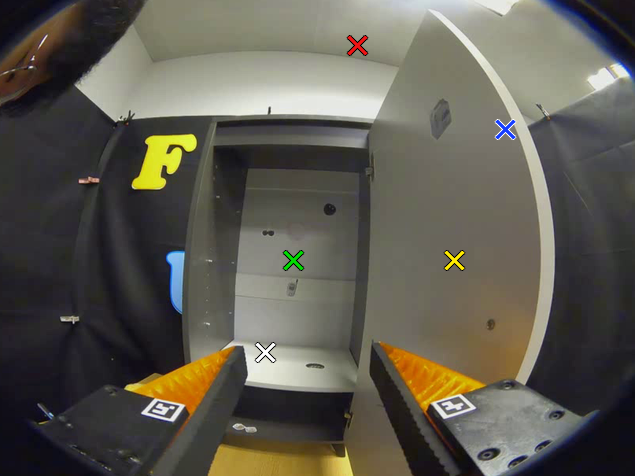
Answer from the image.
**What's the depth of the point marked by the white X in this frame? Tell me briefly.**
Looks like 61.0 cm.

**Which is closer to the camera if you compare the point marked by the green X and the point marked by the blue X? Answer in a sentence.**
It's the point marked by the blue X.

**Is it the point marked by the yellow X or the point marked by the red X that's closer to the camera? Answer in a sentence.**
It's the point marked by the yellow X.

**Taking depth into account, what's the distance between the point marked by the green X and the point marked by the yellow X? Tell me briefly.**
Roughly 57.6 cm in a straight line.

